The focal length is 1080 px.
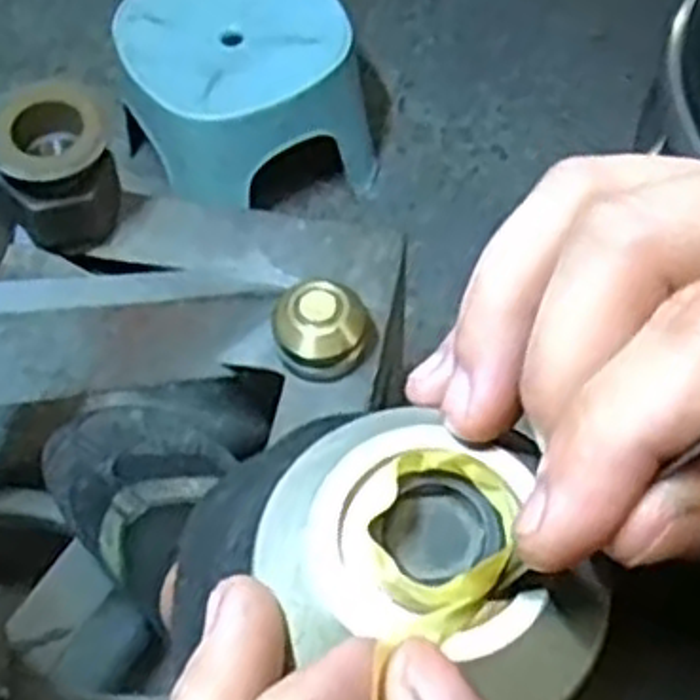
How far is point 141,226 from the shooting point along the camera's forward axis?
30.64 inches

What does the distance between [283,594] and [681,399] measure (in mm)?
77

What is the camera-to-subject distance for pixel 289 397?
2.336ft

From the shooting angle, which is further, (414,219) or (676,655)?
(414,219)

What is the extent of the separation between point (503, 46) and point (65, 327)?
2.337ft

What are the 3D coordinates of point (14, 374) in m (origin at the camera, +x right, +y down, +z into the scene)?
(-0.201, 0.015, 0.643)

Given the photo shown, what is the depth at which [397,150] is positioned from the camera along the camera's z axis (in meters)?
1.135

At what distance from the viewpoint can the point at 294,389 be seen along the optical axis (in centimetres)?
71.1

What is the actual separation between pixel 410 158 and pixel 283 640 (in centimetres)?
98.3

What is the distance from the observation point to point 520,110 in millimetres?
1145

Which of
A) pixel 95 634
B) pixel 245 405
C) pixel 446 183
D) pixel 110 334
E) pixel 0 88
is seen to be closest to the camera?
pixel 110 334

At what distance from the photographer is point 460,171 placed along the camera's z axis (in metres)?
1.113

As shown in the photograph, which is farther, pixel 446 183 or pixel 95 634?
pixel 446 183

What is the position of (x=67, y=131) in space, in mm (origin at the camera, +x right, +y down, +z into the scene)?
(-194, -149, 730)

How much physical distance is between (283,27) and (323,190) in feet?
0.570

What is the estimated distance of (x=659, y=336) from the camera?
0.157 meters

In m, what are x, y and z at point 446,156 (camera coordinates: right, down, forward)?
(0.101, -0.202, 1.125)

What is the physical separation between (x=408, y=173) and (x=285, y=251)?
392mm

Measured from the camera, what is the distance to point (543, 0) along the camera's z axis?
3.952ft

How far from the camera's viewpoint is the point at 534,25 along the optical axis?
1.191m

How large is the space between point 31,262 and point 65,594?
0.236 metres

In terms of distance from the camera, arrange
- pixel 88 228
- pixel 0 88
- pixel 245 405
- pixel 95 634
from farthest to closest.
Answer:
pixel 0 88, pixel 245 405, pixel 95 634, pixel 88 228
